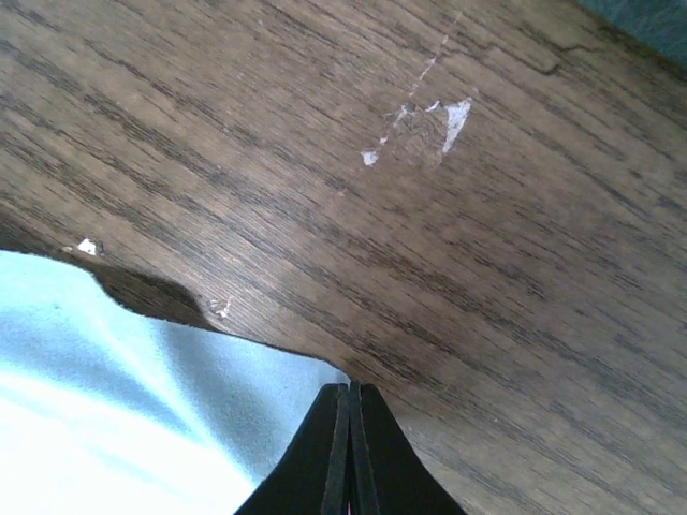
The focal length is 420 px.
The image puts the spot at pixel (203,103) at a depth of 8.6 cm.
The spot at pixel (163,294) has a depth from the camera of 9.7 cm.
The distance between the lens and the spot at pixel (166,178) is 9.0 cm.
